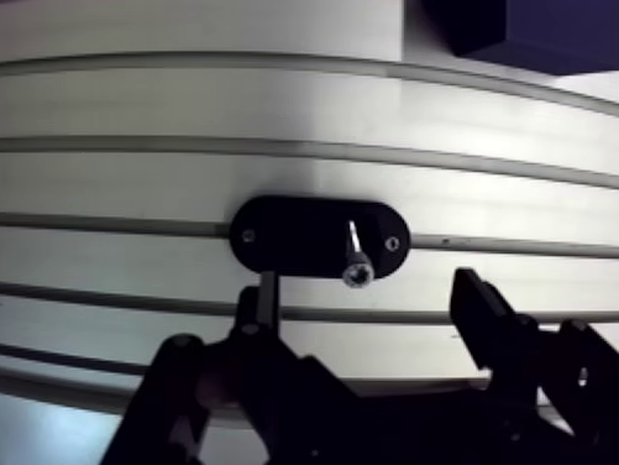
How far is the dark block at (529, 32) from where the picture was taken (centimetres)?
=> 18.9 cm
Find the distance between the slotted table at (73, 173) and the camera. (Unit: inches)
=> 10.4 in
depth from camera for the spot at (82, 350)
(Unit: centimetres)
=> 29.0 cm
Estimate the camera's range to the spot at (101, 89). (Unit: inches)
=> 9.9 in
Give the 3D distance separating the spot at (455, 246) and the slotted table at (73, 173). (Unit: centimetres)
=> 24.1 cm
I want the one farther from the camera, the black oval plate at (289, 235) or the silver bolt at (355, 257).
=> the black oval plate
